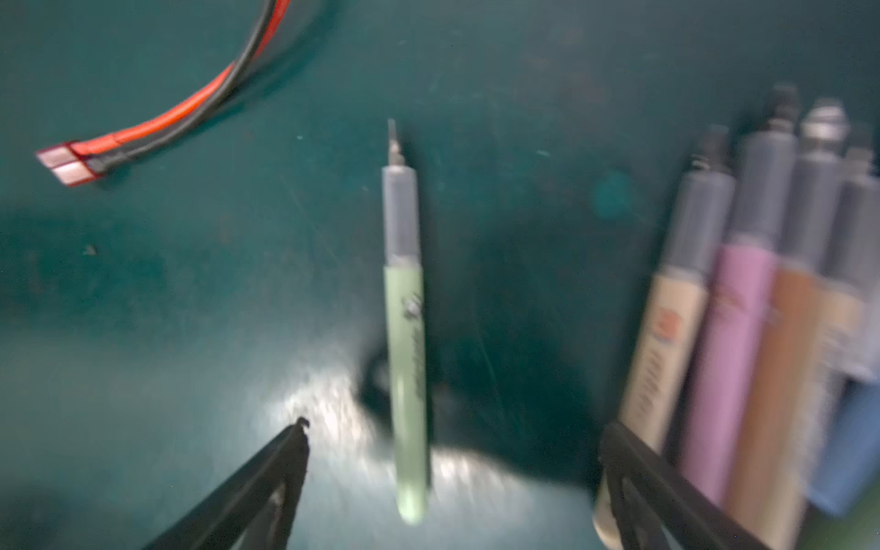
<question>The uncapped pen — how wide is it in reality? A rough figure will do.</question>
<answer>13 mm</answer>
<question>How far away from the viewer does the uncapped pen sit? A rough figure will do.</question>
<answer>Roughly 106 mm from the viewpoint.</answer>
